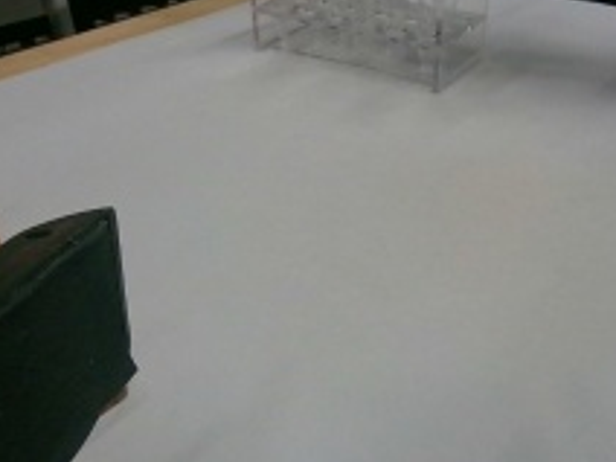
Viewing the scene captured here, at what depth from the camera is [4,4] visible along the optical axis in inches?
68.32

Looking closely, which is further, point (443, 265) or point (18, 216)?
point (18, 216)

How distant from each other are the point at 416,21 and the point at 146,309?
259 millimetres

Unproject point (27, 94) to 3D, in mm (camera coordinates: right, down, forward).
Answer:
(-181, -89, 429)

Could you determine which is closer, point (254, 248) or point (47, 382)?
point (47, 382)

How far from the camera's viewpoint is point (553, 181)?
0.319 m

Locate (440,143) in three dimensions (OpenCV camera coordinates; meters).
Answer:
(0.077, -0.050, 0.357)

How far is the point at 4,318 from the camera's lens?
0.225ft

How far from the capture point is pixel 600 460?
0.187m

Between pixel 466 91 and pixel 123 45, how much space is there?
27.0cm

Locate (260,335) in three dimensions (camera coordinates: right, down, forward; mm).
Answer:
(-17, 39, 240)

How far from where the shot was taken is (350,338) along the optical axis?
9.31 inches

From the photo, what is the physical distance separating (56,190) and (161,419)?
0.539 ft

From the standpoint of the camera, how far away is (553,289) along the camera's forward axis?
0.251 metres

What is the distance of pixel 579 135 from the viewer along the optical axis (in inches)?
14.14

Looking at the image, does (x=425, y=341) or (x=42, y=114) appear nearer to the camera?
(x=425, y=341)

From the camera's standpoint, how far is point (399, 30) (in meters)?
0.413

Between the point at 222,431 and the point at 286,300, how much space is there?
0.209ft

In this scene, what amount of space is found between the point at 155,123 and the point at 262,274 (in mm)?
163

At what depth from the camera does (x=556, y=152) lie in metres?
0.343

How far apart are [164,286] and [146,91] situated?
203 millimetres

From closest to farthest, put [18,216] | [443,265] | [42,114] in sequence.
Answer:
1. [443,265]
2. [18,216]
3. [42,114]

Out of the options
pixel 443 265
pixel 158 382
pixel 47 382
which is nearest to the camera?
pixel 47 382
